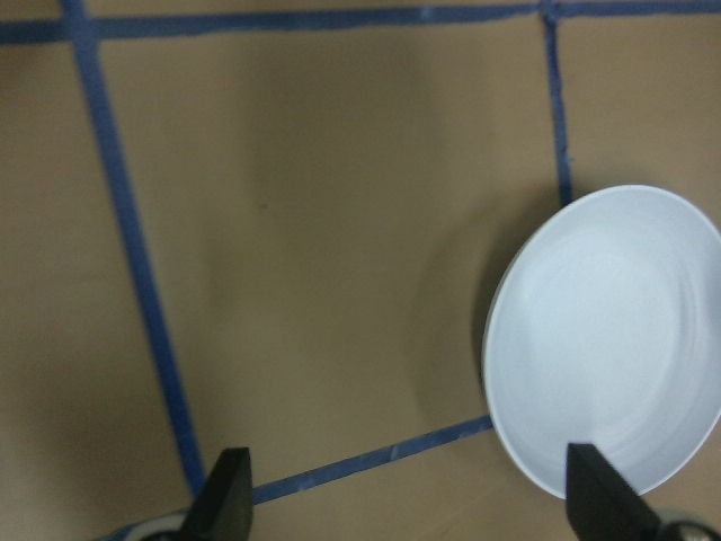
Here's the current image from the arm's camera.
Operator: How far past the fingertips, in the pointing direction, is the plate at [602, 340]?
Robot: Approx. 18.3 cm.
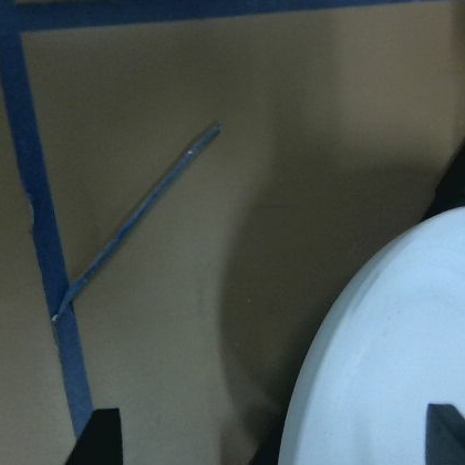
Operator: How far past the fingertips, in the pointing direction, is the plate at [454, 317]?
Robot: Approx. 8.1 cm.
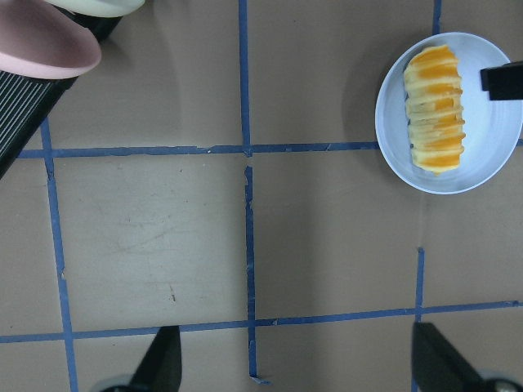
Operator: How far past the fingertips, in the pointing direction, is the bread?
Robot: Approx. 30.1 cm.
